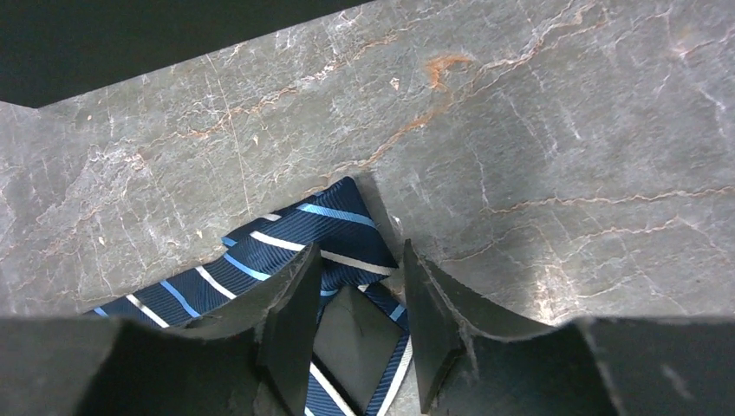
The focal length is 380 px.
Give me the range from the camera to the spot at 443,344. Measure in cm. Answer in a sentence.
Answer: Seen from the camera, the spot at 443,344 lies at a depth of 7.2 cm.
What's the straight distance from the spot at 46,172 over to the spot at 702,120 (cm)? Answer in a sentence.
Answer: The spot at 46,172 and the spot at 702,120 are 33.4 cm apart.
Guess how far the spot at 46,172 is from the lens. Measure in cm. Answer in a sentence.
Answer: The picture puts the spot at 46,172 at a depth of 23.5 cm.
